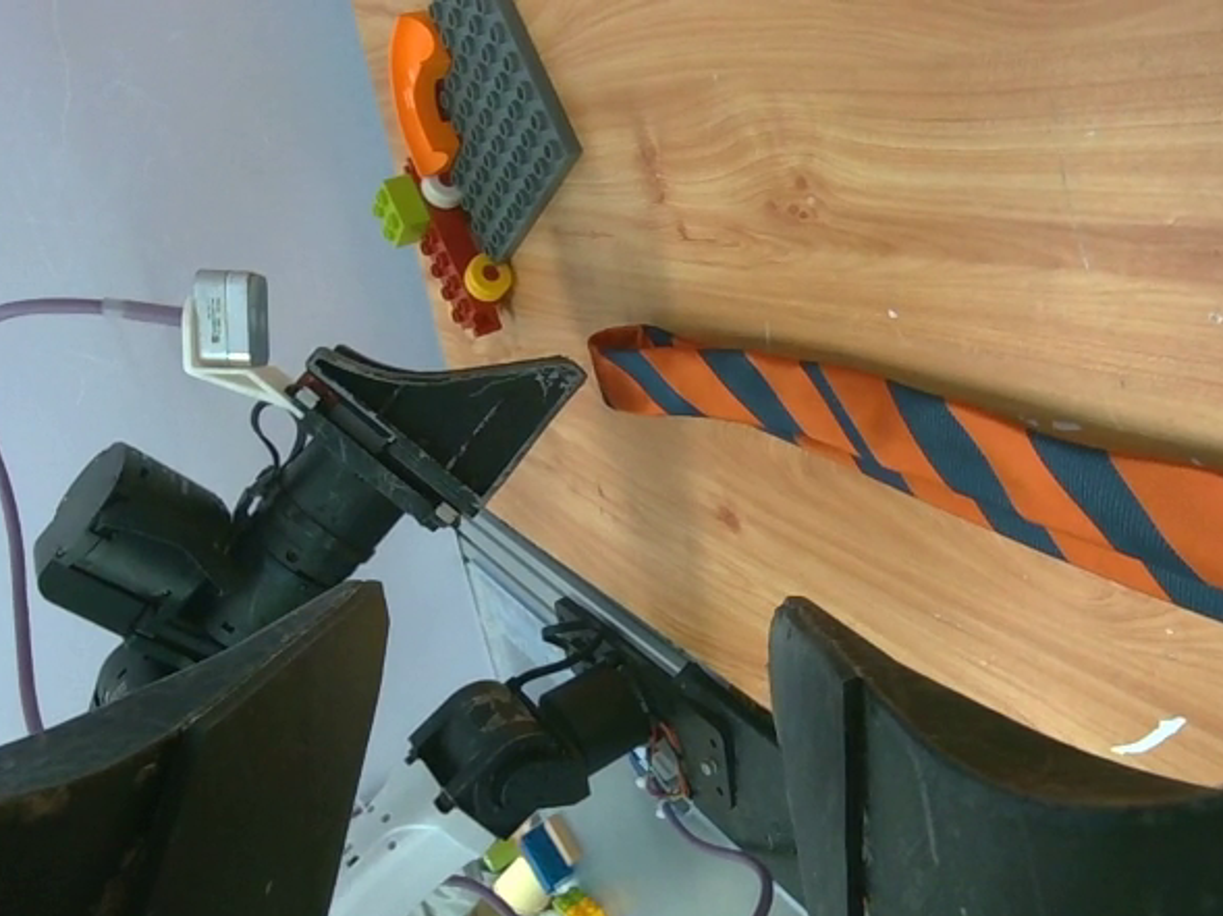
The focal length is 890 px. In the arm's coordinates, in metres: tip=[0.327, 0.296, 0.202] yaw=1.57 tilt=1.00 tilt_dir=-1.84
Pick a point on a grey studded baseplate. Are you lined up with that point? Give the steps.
Grey studded baseplate: pixel (509, 119)
Spot straight below the gripper: (1177, 319)
Gap right in the image ≈ -0.331 m
Gap up in the image ≈ -0.016 m (measured parallel to the ground, though from here the point appears above the landing spot)
Image right, in the arm's axes = (cos(yaw), sin(yaw)) = (cos(1.57), sin(1.57)) = (0.001, 1.000)
Image up, in the arm's axes = (-sin(yaw), cos(yaw)) = (-1.000, 0.001)
Move = gap right × image right + gap up × image up = -0.331 × (0.001, 1.000) + (-0.016) × (-1.000, 0.001) = (0.016, -0.331) m
New position = tip + move = (0.327, 0.296) + (0.016, -0.331) = (0.343, -0.035) m
Distance to move = √(0.016² + (-0.331)²) = 0.331 m
Lined up (within 0.02 m)? 0.331 ≥ 0.02, so no
